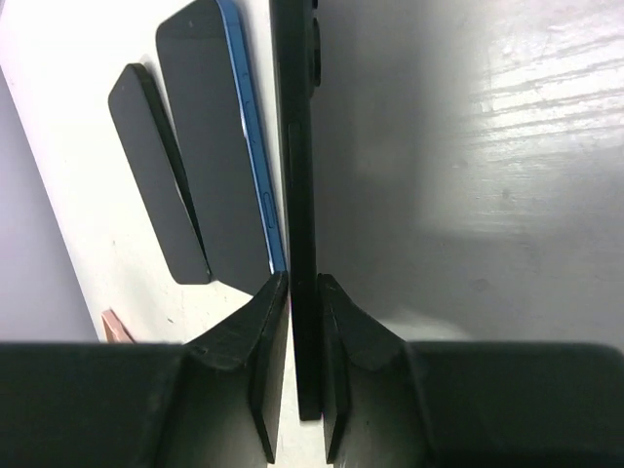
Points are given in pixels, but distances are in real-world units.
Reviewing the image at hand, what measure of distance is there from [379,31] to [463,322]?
97mm

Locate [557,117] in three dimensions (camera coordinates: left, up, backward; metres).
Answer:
(-0.060, 0.028, -0.092)

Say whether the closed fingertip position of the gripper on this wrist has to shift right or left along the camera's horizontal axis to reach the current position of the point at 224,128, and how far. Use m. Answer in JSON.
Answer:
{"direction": "left", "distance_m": 0.037}

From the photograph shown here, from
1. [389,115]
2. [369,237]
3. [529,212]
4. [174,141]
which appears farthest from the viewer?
[174,141]

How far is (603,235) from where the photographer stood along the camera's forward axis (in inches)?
3.63

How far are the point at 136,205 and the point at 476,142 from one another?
28.8 cm

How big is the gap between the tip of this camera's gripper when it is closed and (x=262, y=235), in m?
0.045

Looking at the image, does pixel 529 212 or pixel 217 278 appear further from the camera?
pixel 217 278

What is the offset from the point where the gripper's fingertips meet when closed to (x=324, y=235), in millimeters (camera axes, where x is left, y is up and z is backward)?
(-9, 18, -14)

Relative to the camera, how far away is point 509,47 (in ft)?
0.309

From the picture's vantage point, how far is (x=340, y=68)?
0.430 feet

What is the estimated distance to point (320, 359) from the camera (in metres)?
0.117

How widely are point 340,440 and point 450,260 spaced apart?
0.075 m

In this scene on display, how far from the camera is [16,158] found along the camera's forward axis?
617 mm

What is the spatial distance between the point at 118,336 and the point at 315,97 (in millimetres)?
481

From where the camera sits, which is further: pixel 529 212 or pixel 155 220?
pixel 155 220

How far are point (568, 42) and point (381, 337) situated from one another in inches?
3.09

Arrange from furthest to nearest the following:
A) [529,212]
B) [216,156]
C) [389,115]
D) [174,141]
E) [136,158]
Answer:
[136,158]
[174,141]
[216,156]
[389,115]
[529,212]

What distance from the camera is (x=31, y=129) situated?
0.541 meters

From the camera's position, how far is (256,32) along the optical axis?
0.508 feet

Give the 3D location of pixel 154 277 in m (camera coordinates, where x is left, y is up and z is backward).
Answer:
(0.140, -0.040, -0.345)

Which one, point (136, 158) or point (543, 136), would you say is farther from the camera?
point (136, 158)

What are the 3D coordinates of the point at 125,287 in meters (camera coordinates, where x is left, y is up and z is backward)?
(0.208, -0.061, -0.429)

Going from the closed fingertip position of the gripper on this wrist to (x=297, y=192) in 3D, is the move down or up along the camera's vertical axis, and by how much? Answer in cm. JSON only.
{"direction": "up", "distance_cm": 2.9}

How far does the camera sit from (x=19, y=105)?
54.8 centimetres

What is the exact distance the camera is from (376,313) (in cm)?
15.6
